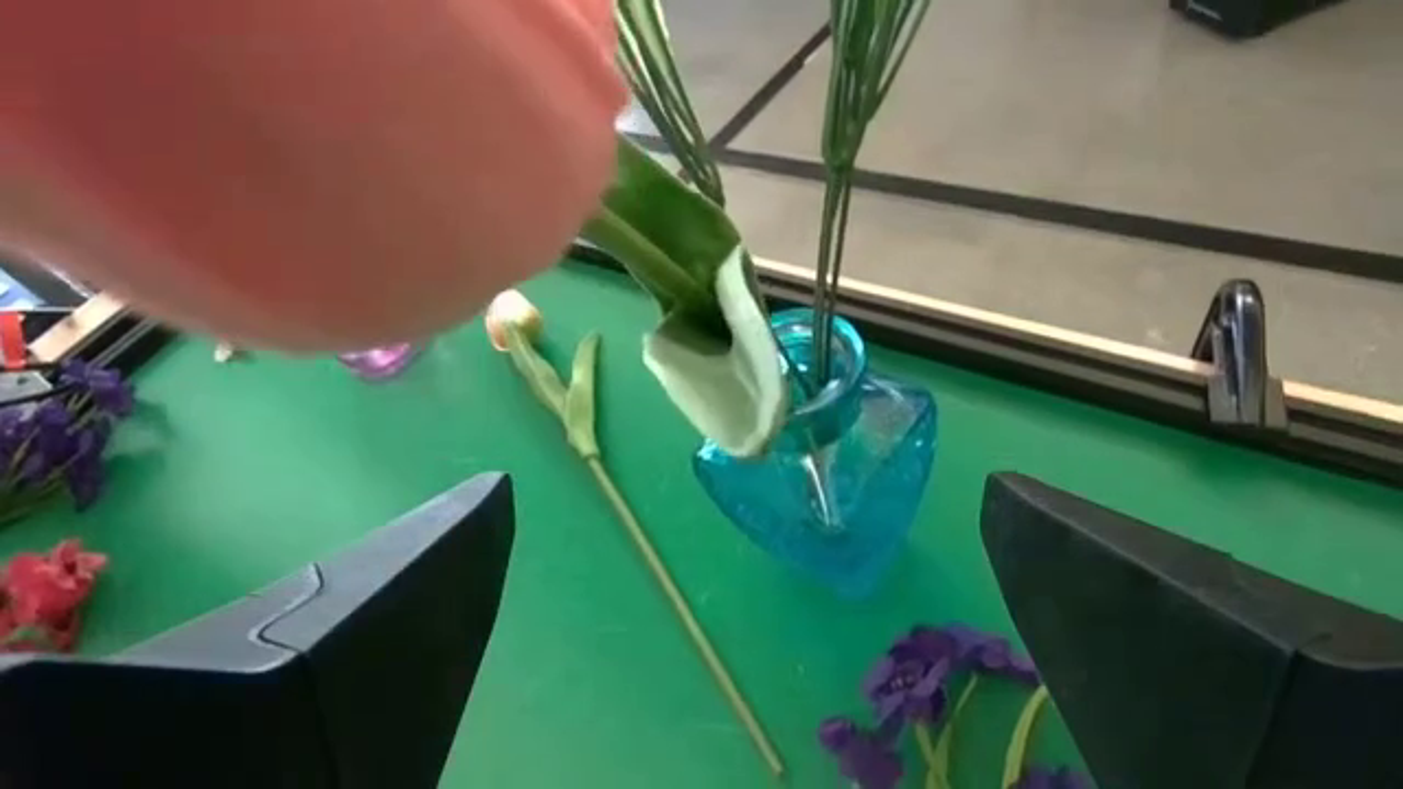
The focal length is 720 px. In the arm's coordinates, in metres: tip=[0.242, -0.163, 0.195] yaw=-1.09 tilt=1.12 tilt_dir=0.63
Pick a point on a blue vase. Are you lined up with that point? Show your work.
Blue vase: at (820, 500)
Going straight down, the gripper lands: below the picture
Offset right in the picture ≈ -0.002 m
Offset up in the picture ≈ 0.068 m
Picture right, in the arm's axes = (cos(yaw), sin(yaw)) = (cos(-1.09), sin(-1.09)) = (0.462, -0.887)
Picture up, in the arm's axes = (-sin(yaw), cos(yaw)) = (0.887, 0.462)
Move = offset right · picture right + offset up · picture up = -0.002 · (0.462, -0.887) + 0.068 · (0.887, 0.462) = (0.059, 0.033) m
Goal = tip + move = (0.242, -0.163) + (0.059, 0.033) = (0.301, -0.130) m
Distance to move = √(0.059² + 0.033²) = 0.068 m
Lined up (within 0.02 m)? 0.068 ≥ 0.02, so no
